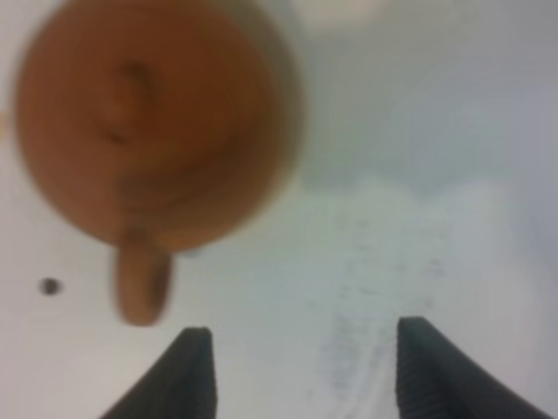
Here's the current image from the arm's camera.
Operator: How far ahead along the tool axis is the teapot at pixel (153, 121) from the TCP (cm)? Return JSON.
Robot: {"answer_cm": 10.0}
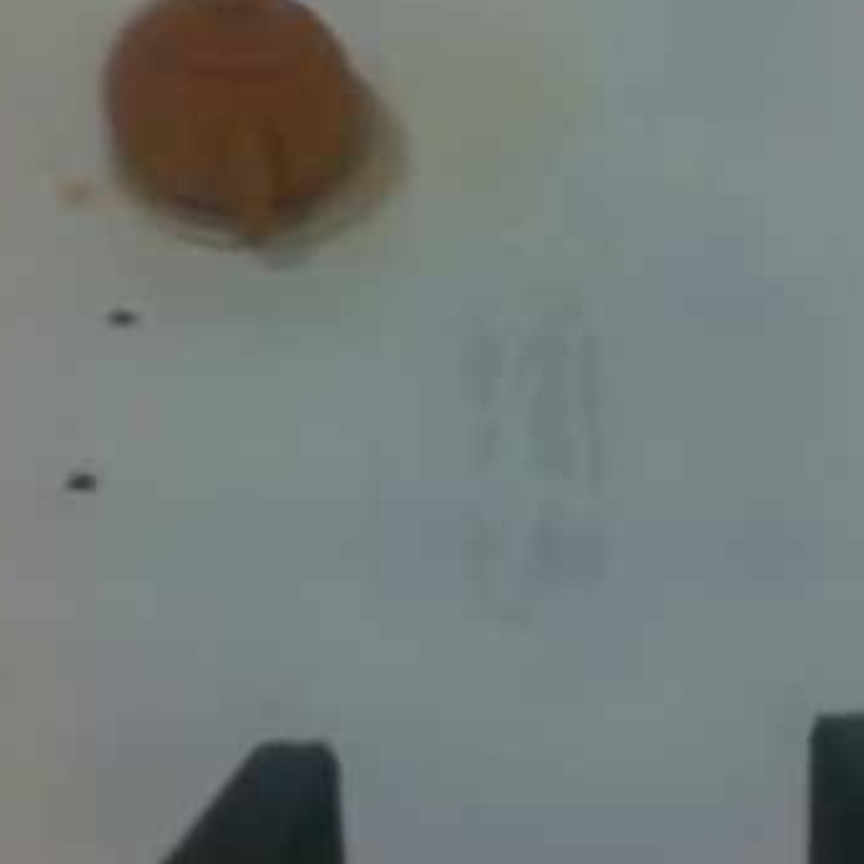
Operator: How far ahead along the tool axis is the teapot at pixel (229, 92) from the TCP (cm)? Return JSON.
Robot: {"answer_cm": 43.2}
